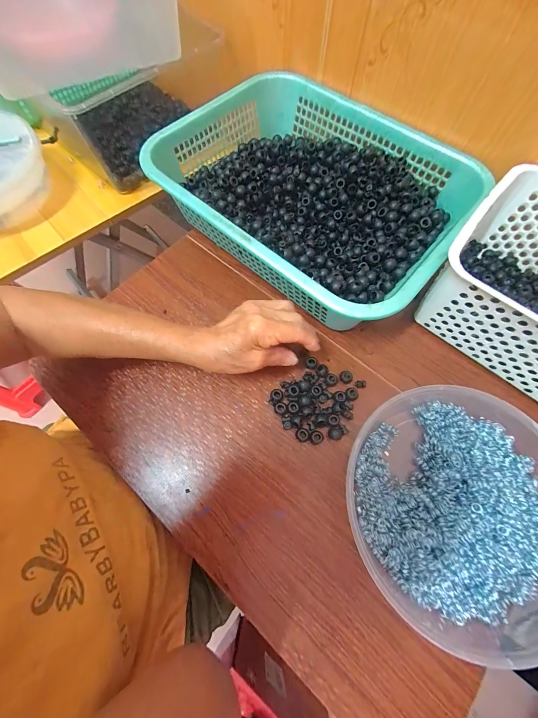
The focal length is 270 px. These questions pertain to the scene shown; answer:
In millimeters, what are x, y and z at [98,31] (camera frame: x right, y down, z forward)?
(-294, -563, 465)

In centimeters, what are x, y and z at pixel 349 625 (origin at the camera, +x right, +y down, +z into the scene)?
(7.6, 25.1, 25.5)

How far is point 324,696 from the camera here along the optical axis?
0.234 meters

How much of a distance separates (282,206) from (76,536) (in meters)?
0.462

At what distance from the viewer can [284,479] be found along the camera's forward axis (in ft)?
0.978

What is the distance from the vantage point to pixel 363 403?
0.335m

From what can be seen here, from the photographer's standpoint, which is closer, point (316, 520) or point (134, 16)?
point (316, 520)

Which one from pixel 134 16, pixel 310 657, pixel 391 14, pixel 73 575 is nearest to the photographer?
pixel 73 575

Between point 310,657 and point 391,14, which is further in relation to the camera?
point 391,14

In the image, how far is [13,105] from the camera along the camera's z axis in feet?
1.710

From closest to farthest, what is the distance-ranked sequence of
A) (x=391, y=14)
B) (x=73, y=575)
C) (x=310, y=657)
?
(x=73, y=575) → (x=310, y=657) → (x=391, y=14)

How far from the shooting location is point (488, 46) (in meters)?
0.285

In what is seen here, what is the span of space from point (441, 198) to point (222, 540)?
1.696ft

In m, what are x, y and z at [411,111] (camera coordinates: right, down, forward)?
(0.191, -0.332, 0.362)

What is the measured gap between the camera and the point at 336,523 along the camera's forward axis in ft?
0.921

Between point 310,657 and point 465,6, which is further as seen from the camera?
point 465,6

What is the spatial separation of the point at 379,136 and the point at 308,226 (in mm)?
159

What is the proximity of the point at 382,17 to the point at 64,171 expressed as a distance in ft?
1.876

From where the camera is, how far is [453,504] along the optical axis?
259mm

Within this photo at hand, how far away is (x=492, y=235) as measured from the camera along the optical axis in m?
0.388

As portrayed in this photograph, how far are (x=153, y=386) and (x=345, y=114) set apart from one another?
0.472 m

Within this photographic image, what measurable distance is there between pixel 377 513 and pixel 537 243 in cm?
40.8

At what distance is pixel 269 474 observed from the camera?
0.986 ft
